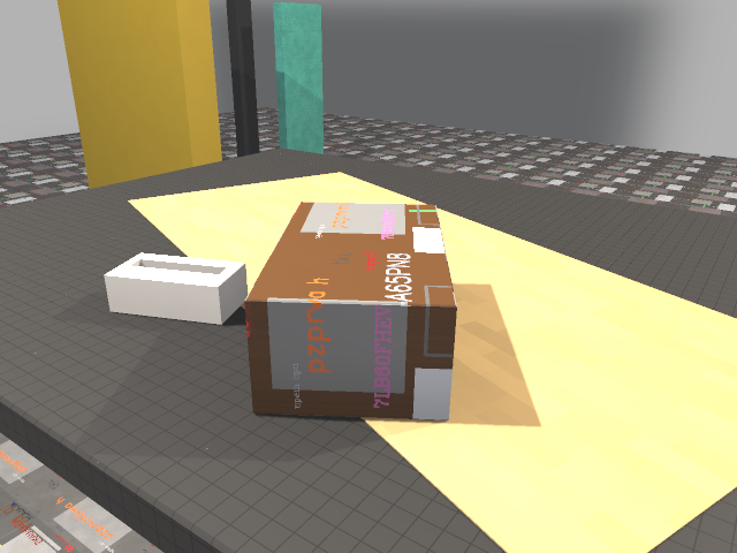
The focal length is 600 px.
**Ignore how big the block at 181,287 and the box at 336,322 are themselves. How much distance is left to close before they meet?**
3.6 cm.

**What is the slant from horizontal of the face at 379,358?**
90°.

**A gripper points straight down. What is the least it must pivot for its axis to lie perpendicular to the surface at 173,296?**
90°.

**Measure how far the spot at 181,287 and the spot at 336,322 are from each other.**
15.7 cm.

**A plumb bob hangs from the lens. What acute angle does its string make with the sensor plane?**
22°.

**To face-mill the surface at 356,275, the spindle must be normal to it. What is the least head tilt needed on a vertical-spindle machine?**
0°.

